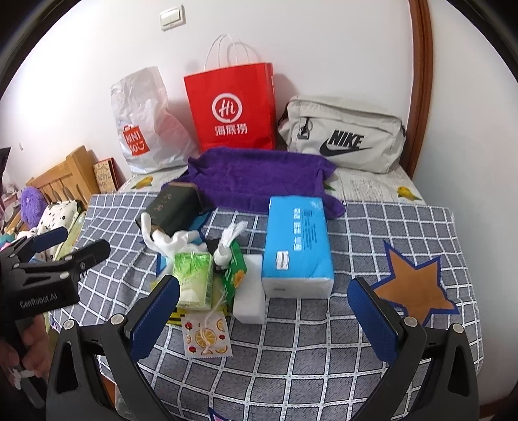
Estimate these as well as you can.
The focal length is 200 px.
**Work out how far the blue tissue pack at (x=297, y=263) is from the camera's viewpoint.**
I'd say 23.3 centimeters.

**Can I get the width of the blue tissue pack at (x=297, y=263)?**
Around 8.4 centimeters across.

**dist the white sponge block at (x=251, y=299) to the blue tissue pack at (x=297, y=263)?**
It comes to 7.0 centimeters.

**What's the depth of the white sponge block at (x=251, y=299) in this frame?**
22.3 centimeters or so.

